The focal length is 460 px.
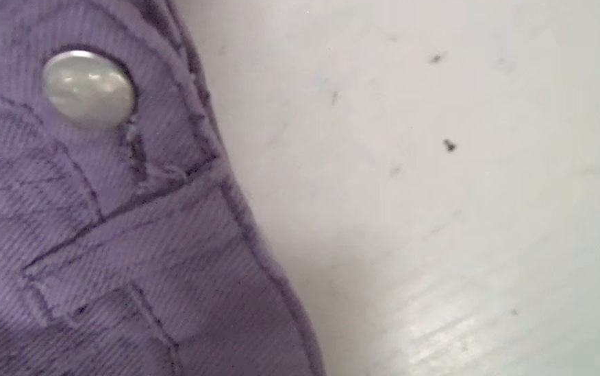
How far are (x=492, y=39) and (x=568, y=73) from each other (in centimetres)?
1.6

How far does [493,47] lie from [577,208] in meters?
0.035

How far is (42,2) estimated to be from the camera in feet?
0.245

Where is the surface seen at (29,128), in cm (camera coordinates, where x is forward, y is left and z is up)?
(8.0, 5.1, 1.0)

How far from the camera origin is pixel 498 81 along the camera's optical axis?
0.342ft

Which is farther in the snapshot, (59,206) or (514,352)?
(514,352)

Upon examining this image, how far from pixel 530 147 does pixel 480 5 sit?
2.9 cm

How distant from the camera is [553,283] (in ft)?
0.351

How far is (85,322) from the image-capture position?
87 millimetres

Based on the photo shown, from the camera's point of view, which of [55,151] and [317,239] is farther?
[317,239]

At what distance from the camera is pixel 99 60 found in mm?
78

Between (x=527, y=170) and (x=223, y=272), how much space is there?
6.6cm

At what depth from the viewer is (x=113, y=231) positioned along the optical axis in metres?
0.086

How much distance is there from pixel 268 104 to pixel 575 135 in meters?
0.062

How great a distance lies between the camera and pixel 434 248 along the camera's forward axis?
10.6cm

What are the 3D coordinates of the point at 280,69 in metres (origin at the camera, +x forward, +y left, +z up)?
(0.103, 0.005, 0.024)

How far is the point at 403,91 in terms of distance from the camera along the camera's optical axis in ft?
0.340

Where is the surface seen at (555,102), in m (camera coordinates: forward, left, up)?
(0.105, -0.050, 0.016)

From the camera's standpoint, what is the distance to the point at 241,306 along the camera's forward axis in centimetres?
9.1

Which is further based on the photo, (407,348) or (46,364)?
(407,348)

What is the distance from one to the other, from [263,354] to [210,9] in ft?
0.227
